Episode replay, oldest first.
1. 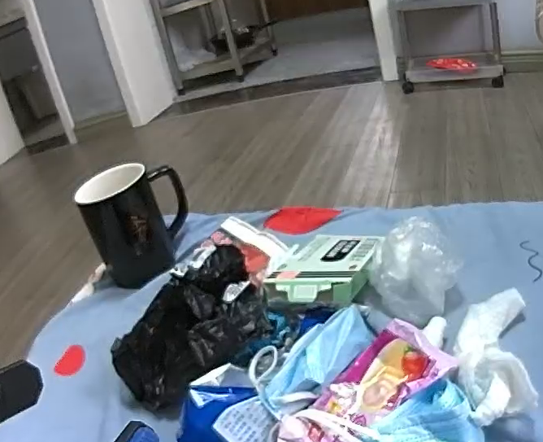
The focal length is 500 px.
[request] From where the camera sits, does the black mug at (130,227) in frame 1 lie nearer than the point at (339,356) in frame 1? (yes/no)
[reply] no
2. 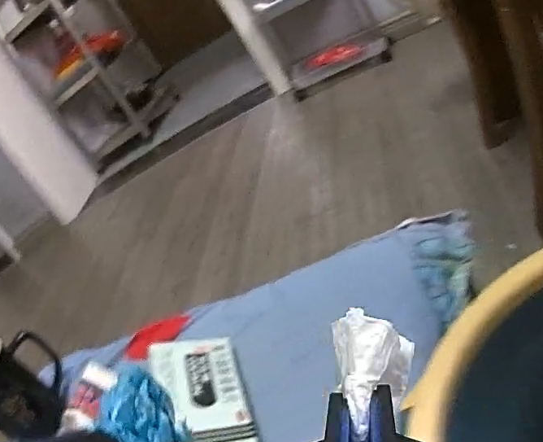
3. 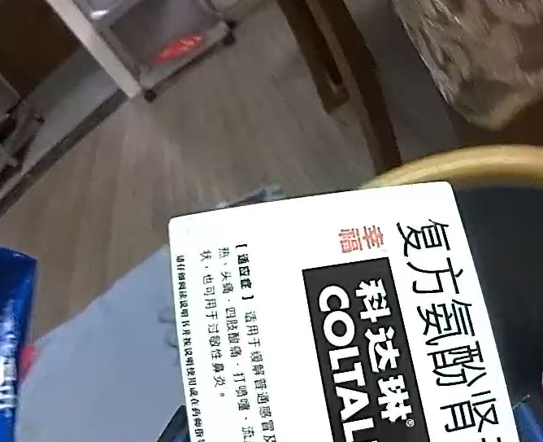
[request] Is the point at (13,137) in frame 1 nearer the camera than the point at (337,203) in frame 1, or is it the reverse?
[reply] That's the point at (337,203) in frame 1.
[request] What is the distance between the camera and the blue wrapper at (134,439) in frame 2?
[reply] The depth is 18.4 cm.
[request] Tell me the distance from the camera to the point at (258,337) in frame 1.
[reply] 34.0 cm, roughly.
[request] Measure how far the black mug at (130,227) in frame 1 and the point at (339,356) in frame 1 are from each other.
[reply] approx 29.6 cm
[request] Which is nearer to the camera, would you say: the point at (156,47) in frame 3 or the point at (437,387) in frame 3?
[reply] the point at (437,387) in frame 3
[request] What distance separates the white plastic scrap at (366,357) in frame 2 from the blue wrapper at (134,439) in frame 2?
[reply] Estimated: 11.7 cm.
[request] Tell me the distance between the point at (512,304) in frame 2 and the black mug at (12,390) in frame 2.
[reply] Best guess: 48.2 cm.
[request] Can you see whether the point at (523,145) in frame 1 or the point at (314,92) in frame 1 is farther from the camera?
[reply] My answer is the point at (314,92) in frame 1.
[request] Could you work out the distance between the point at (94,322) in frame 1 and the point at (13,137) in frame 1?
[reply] roughly 282.1 cm
